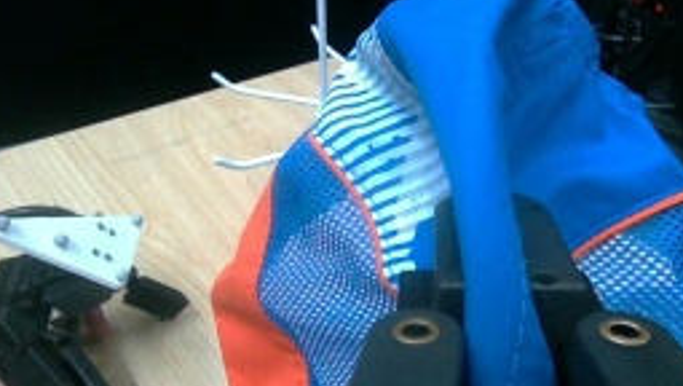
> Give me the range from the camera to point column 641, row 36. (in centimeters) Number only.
191.1
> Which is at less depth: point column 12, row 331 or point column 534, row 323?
point column 534, row 323
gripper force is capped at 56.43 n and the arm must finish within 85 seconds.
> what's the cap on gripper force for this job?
56.43 n
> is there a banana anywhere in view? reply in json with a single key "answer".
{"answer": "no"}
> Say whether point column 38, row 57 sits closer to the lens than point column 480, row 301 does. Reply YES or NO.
NO
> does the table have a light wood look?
yes, the tabletop has a light wood-grain look.
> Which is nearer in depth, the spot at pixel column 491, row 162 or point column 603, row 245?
spot at pixel column 491, row 162
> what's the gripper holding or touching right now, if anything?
it's got a fold of blue fabric between its black fingers.
